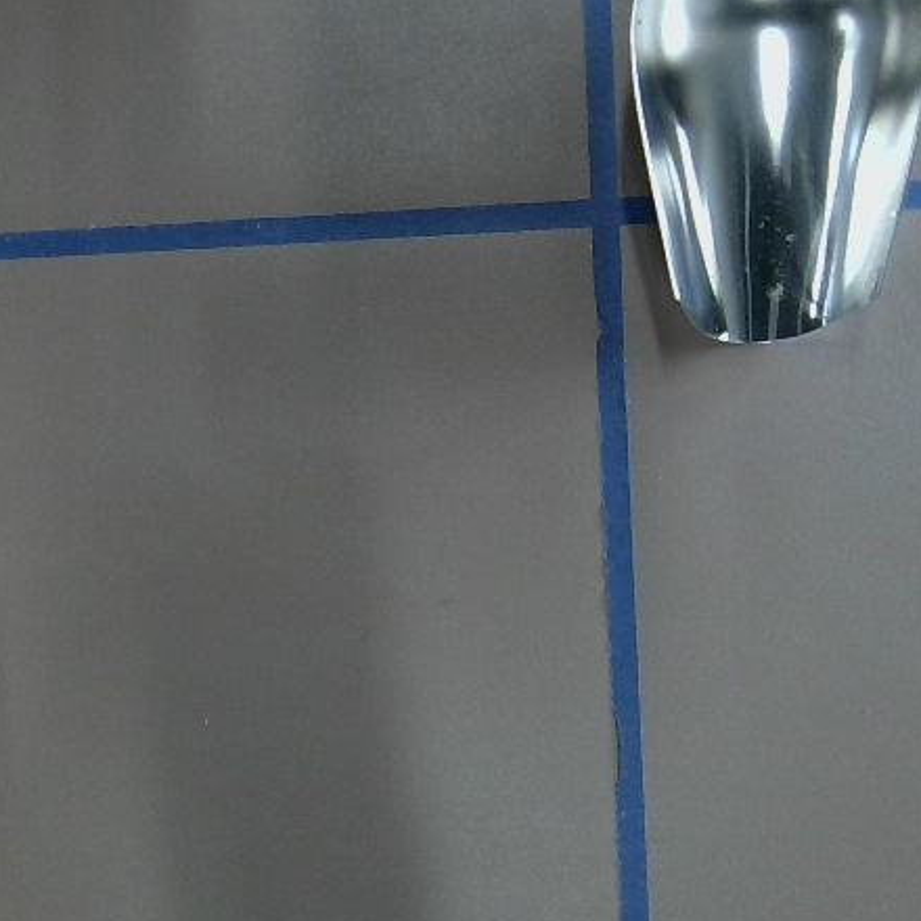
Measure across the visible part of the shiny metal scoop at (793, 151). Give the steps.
True span ≈ 8.7 cm
Endpoints: (643, 151), (913, 151)
Span in pixels = 913 - 643 = 270 px
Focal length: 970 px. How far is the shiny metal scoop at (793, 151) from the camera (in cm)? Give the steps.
Depth = focal length * true span / span in pixels = 970 * 8.7 / 270 = 31.3 cm
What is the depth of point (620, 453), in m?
0.35
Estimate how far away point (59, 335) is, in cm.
36.0
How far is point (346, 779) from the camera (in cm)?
35.1
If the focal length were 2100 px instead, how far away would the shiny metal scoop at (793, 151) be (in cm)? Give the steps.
Depth = focal length * true span / span in pixels = 2100 * 8.7 / 270 = 67.7 cm
